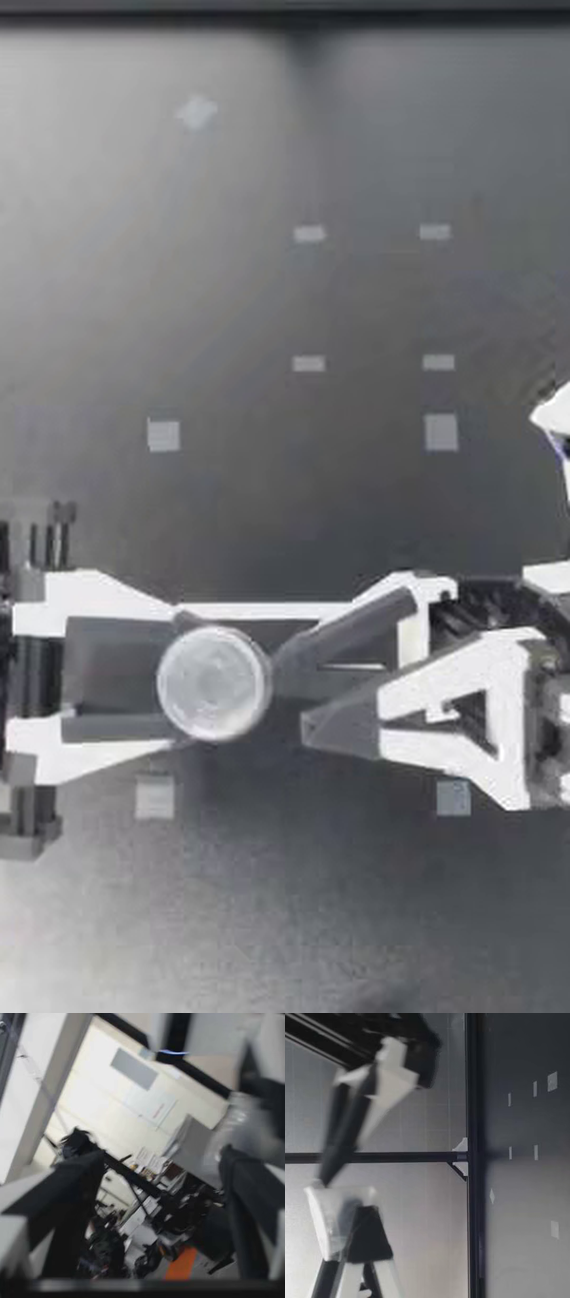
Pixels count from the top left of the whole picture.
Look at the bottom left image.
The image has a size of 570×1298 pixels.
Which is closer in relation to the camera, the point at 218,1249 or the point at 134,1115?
the point at 218,1249

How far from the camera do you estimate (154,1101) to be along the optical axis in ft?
12.979

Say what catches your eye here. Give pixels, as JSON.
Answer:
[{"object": "blurred cup", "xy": [239, 1125]}]

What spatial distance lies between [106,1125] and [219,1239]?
11.620 ft

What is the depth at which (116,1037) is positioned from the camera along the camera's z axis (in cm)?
375.1

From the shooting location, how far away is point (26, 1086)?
3.615 m

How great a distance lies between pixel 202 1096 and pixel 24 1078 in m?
1.749

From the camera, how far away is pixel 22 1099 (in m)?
3.680

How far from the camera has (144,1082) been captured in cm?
388.0

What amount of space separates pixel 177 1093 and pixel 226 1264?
130.19 inches

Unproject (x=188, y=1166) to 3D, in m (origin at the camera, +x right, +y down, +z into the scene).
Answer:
(0.306, 0.073, 2.517)

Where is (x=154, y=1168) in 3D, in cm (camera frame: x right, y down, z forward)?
(11.3, 11.9, 351.7)

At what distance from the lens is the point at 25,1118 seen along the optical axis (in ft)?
12.332

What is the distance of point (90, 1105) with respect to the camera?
407.3 cm

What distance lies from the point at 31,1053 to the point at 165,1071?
1.296 meters

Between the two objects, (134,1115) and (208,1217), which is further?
(134,1115)

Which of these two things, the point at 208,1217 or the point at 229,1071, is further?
the point at 229,1071

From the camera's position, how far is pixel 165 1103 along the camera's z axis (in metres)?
3.951
